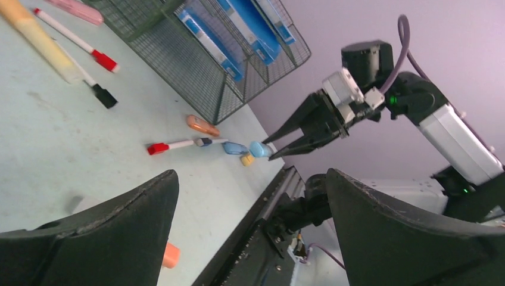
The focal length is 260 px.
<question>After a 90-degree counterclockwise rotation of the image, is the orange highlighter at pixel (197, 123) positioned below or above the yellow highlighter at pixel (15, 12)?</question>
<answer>above</answer>
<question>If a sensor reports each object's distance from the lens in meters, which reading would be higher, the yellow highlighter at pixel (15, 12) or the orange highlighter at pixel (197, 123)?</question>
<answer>the orange highlighter</answer>
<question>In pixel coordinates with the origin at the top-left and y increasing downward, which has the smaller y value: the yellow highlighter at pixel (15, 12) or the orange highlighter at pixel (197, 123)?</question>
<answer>the yellow highlighter</answer>
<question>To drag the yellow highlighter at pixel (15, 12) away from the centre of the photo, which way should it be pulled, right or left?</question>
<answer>left</answer>
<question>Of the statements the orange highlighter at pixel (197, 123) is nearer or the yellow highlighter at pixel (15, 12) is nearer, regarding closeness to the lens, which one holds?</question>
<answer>the yellow highlighter is nearer</answer>
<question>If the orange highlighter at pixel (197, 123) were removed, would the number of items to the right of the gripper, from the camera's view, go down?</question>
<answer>no</answer>
